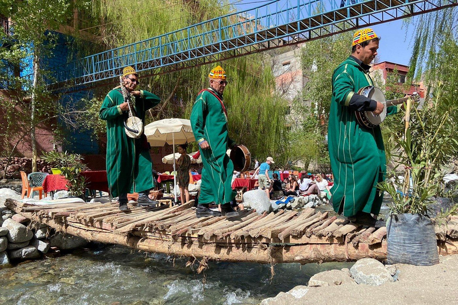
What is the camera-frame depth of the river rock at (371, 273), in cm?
309.8
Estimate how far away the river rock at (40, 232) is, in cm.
752.7
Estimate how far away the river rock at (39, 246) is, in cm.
739.5
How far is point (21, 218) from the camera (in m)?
7.305
